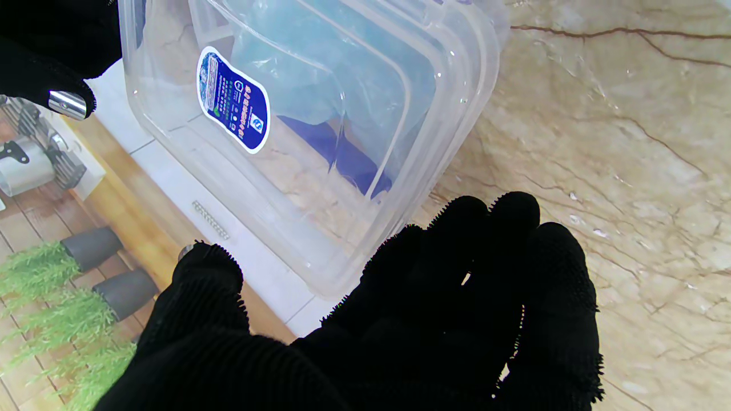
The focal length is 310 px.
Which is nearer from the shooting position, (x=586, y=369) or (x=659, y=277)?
(x=586, y=369)

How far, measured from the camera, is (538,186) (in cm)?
18.9

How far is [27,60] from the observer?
0.138 m

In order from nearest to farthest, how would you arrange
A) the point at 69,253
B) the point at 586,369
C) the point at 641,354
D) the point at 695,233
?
the point at 586,369 < the point at 695,233 < the point at 641,354 < the point at 69,253

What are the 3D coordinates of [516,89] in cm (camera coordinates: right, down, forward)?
(8.6, -6.8, 16.8)

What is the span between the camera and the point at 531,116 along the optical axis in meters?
0.170

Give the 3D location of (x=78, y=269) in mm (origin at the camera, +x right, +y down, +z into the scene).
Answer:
(-324, 62, 358)

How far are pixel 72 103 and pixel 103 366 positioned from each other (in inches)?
10.95

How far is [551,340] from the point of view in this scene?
87 mm

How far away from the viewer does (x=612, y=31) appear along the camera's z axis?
130mm

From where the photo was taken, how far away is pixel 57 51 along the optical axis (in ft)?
0.573

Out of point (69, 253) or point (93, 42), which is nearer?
point (93, 42)

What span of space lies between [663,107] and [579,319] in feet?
0.362

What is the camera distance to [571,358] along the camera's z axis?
0.084 metres

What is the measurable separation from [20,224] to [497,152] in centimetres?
53.2

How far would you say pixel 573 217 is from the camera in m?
0.184

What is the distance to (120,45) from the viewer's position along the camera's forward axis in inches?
7.71

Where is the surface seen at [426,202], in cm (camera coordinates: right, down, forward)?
(6.0, -1.2, 26.8)

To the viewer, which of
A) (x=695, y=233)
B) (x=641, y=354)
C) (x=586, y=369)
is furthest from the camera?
(x=641, y=354)

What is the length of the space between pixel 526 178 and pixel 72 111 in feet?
0.812

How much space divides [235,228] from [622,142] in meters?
0.420

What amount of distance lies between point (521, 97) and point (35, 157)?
1.966 ft

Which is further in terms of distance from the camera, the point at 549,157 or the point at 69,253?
the point at 69,253
